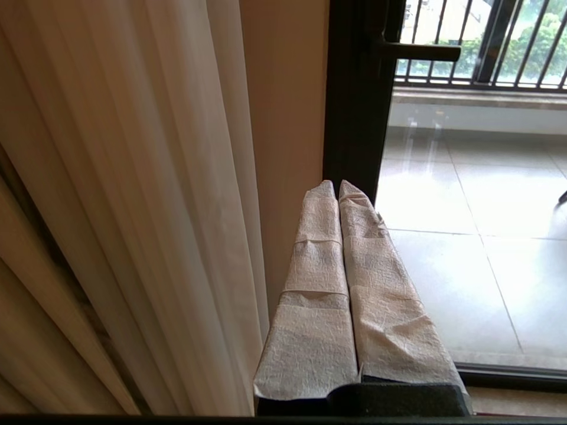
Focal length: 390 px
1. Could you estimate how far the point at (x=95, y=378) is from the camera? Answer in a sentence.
The point at (x=95, y=378) is at a depth of 74.3 cm.
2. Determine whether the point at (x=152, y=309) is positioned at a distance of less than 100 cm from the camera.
yes
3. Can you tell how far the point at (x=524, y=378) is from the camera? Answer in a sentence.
The camera is separated from the point at (x=524, y=378) by 114.0 cm.
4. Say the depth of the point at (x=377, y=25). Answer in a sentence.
From the viewpoint of this photo, the point at (x=377, y=25) is 51.7 cm away.
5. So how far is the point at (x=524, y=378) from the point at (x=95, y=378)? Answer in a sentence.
The distance separating the point at (x=524, y=378) and the point at (x=95, y=378) is roughly 119.1 cm.
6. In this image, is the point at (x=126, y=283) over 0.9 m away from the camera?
no
